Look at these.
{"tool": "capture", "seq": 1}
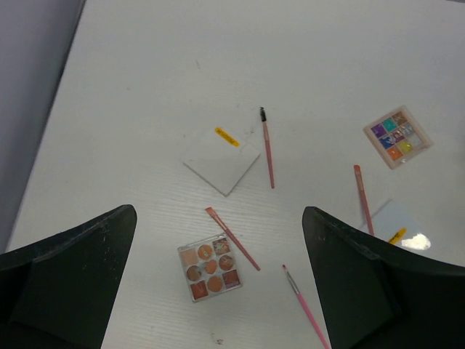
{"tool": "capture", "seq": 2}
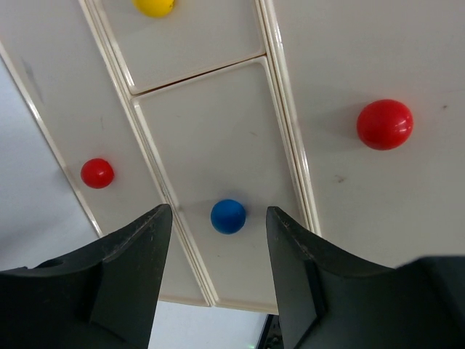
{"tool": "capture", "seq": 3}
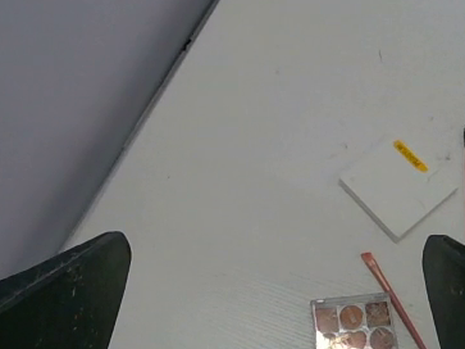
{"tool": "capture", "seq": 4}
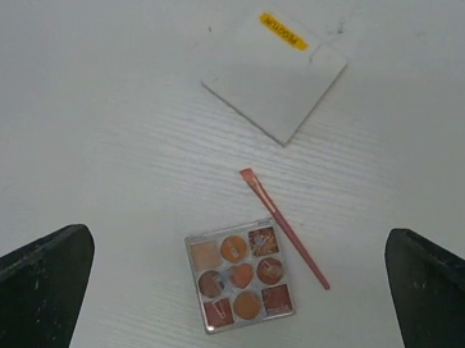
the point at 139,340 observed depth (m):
0.36
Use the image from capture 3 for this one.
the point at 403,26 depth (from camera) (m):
0.52
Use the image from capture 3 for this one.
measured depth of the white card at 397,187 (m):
0.43
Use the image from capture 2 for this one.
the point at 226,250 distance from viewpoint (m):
0.17
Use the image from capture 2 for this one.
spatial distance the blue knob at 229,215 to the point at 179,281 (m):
0.08
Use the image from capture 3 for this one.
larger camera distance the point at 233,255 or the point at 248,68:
point at 248,68
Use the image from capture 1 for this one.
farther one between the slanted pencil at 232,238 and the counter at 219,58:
counter
